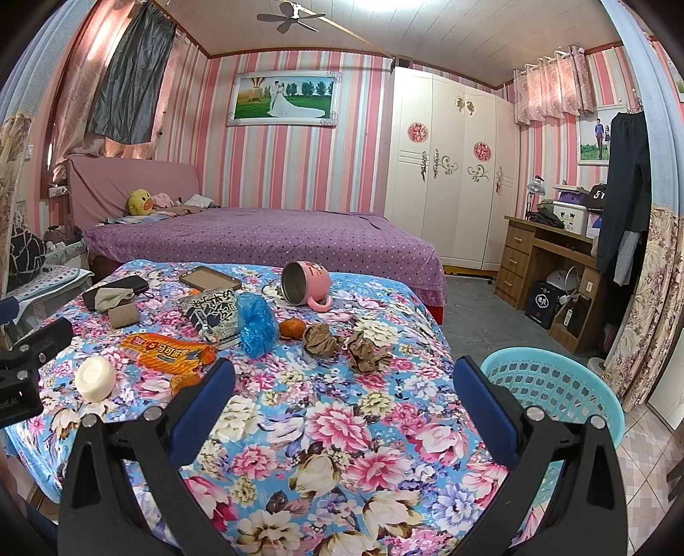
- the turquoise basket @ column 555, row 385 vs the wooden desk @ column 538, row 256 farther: wooden desk
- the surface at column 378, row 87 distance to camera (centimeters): 254
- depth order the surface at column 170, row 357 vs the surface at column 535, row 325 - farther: surface at column 535, row 325
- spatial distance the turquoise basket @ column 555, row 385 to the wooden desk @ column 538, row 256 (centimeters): 187
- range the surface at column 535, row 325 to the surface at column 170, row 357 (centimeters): 214
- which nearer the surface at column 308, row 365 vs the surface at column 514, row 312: surface at column 308, row 365
